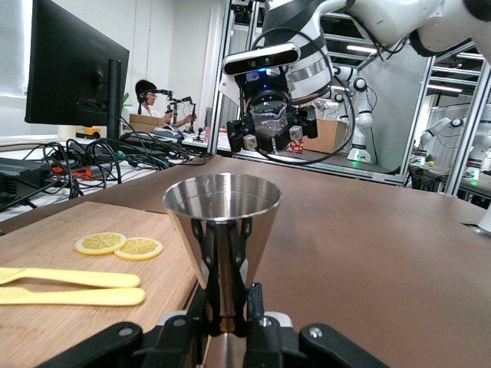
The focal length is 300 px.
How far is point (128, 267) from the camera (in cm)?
32.7
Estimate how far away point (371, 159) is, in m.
2.785
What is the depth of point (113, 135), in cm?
105.1
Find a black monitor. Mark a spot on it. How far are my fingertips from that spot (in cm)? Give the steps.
Where the fingertips would meet: at (229, 299), depth: about 16.4 cm
Black monitor: at (79, 67), depth: about 91.5 cm
Ahead = object depth - fingertip depth = 91.5 - 16.4 = 75.1 cm
Right of the fingertips: about -51.4 cm
Down from the fingertips: about -43.6 cm
Straight-line distance = sqrt(ahead^2 + right^2 + down^2) = sqrt(75.1^2 + (-51.4)^2 + (-43.6)^2) = 100.9 cm
